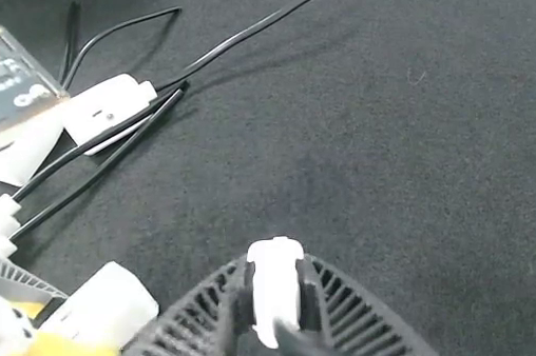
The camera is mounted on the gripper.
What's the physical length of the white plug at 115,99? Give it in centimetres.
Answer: 5.3
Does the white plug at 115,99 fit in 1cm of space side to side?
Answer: No.
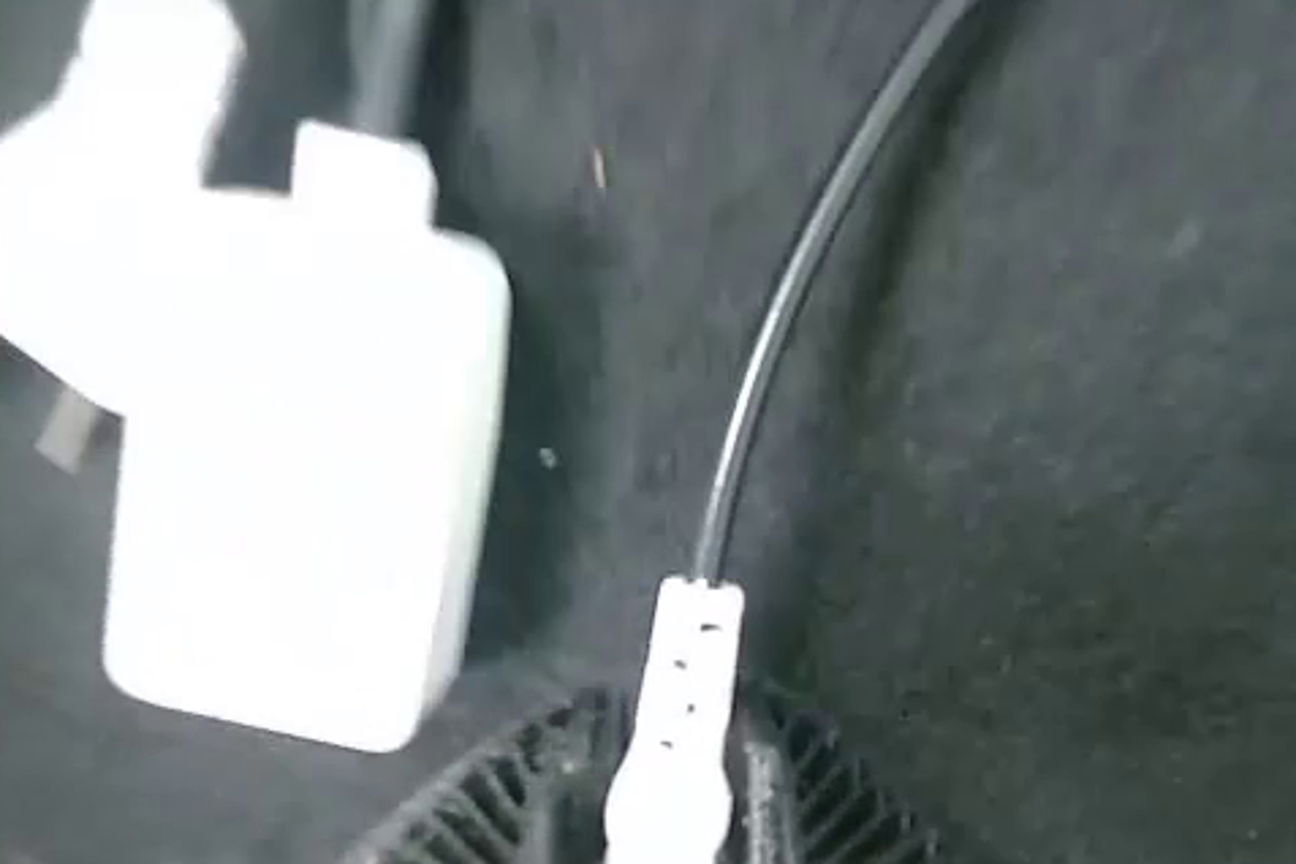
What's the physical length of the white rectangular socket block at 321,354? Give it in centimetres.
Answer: 5.4
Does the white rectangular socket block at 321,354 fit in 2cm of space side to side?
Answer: No.
